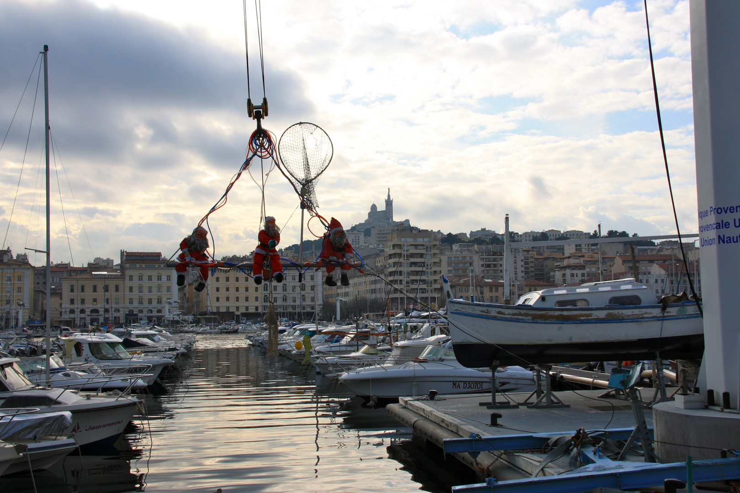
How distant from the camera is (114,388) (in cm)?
1889

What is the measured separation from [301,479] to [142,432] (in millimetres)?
7061

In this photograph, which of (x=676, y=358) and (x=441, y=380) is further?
(x=441, y=380)

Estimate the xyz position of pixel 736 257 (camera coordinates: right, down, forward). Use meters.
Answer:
(4.34, 0.13, 7.09)

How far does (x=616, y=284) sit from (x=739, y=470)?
7721mm

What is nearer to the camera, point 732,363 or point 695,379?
point 732,363

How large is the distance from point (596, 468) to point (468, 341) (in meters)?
5.86

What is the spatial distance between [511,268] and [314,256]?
29.1 ft

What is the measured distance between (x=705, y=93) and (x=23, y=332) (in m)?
72.3

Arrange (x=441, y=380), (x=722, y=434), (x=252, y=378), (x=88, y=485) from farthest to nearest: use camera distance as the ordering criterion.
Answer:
1. (x=252, y=378)
2. (x=441, y=380)
3. (x=88, y=485)
4. (x=722, y=434)

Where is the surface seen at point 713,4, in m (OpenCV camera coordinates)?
(4.24, -2.99, 7.38)

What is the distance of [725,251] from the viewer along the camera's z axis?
7.14 meters

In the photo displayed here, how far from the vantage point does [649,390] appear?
15.1 m

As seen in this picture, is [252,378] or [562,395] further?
[252,378]

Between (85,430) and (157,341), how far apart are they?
99.1ft

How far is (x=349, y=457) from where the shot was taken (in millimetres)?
12914

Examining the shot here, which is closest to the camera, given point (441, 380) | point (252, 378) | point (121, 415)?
point (121, 415)

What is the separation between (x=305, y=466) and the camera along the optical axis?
1202 cm

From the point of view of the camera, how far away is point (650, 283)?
65625 mm

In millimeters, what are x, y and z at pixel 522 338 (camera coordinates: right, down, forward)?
(3274, 1962, 12805)

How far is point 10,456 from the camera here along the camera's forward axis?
9.99 m

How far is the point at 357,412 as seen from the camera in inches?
742

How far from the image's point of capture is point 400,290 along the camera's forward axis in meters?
11.2
